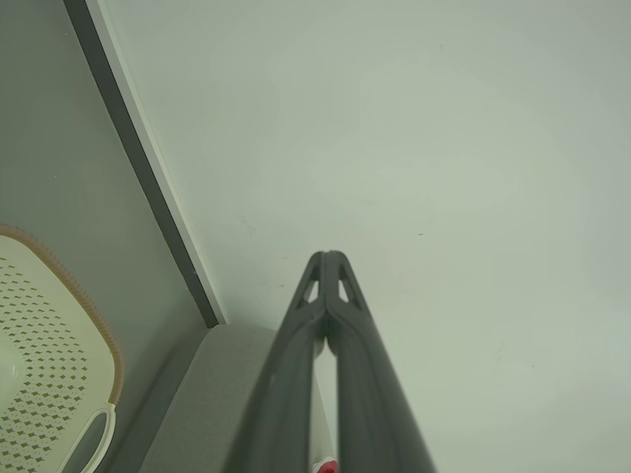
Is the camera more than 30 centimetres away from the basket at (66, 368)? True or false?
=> True
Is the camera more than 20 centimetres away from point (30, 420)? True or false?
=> True
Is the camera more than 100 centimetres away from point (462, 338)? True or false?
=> False
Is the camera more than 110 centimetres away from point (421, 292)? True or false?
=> False
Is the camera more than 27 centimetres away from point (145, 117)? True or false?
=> True
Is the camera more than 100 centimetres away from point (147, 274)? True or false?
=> False
